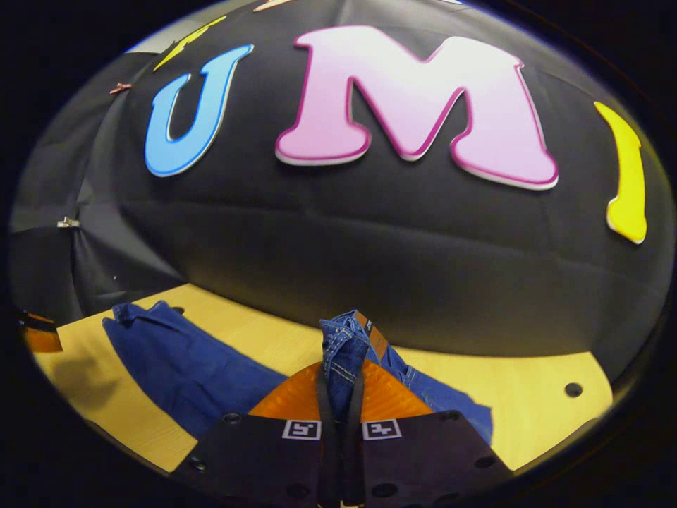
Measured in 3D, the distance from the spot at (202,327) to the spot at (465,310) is 52 cm.
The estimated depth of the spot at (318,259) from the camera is 35 cm.
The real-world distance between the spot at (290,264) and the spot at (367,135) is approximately 26 cm.
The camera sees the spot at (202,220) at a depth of 41 cm.
